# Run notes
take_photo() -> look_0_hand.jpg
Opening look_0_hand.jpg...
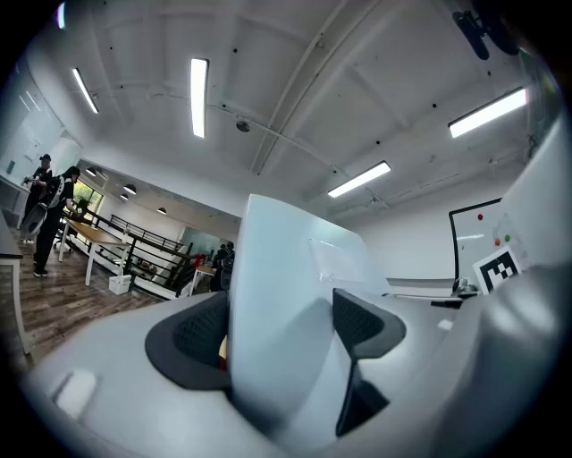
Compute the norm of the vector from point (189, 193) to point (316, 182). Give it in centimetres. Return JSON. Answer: {"result_cm": 308}
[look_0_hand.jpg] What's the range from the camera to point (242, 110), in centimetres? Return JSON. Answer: {"result_cm": 195}
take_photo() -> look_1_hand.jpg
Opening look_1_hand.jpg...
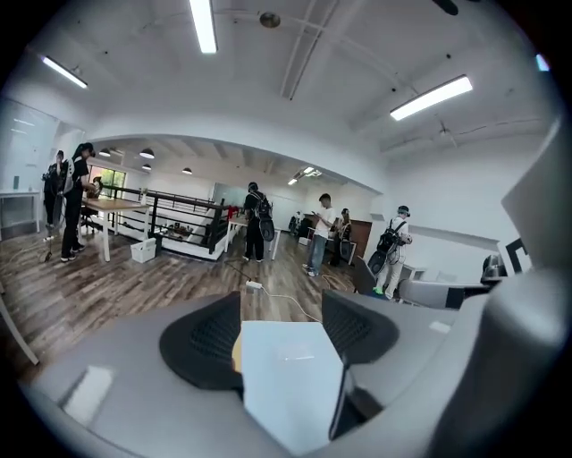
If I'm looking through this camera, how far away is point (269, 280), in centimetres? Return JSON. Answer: {"result_cm": 218}
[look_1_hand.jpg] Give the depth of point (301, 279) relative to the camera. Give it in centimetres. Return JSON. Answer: {"result_cm": 252}
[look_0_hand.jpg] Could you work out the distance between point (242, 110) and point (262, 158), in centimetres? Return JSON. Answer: {"result_cm": 114}
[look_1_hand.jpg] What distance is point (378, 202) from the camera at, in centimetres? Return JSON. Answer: {"result_cm": 310}
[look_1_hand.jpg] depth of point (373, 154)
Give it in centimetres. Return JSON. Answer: {"result_cm": 279}
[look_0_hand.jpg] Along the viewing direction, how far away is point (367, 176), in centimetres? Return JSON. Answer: {"result_cm": 191}
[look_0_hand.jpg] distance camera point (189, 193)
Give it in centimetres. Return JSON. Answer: {"result_cm": 267}
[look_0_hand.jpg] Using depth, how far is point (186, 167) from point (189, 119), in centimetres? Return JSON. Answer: {"result_cm": 115}
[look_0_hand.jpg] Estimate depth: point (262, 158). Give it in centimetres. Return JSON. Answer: {"result_cm": 292}
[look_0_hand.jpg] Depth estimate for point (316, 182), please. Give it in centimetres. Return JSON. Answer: {"result_cm": 335}
